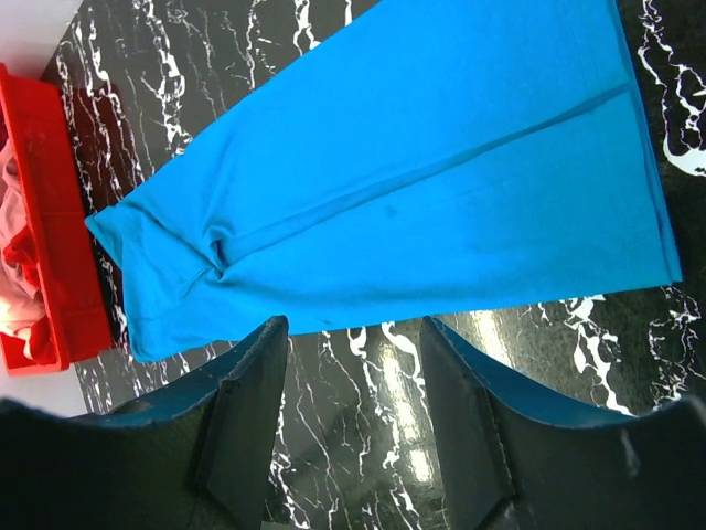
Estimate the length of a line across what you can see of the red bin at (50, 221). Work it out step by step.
Actual size: about 42.1 cm
Opposite edges: (55, 87), (55, 371)
Apparent size = 371 - 87 = 284 px
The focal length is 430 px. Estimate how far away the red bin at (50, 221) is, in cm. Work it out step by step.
Depth = focal length * actual size / apparent size = 430 * 42.1 / 284 = 63.7 cm
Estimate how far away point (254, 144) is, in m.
0.41
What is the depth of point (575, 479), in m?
0.05
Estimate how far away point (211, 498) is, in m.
0.07
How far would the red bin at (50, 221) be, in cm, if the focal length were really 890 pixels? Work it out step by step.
Depth = focal length * actual size / apparent size = 890 * 42.1 / 284 = 131.9 cm
